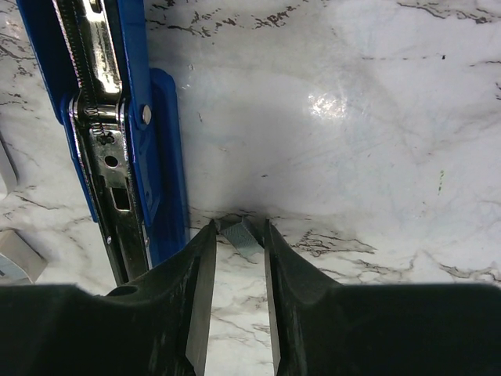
How far left or right should I steer the arm to line up with the small whitish block at pixel (21, 265)? A rough figure will do. Answer: 112 mm left
